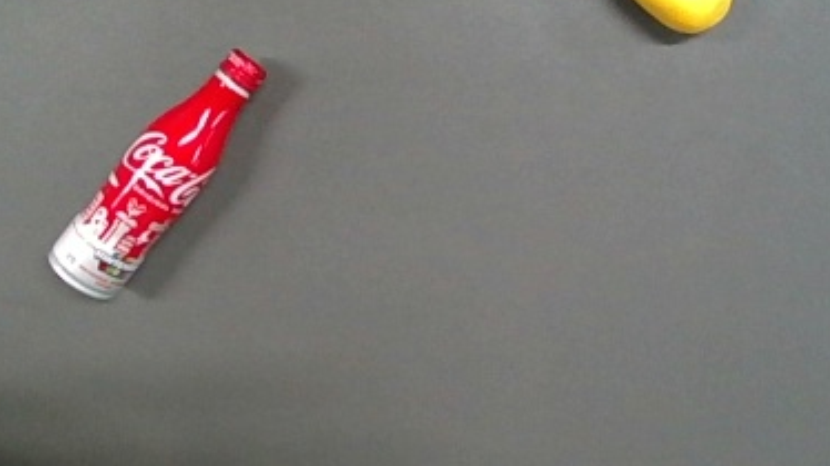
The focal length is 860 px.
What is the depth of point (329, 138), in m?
0.586
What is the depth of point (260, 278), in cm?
60.0
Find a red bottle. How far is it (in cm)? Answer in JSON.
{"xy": [167, 165], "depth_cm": 54.5}
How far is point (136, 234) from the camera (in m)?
0.559
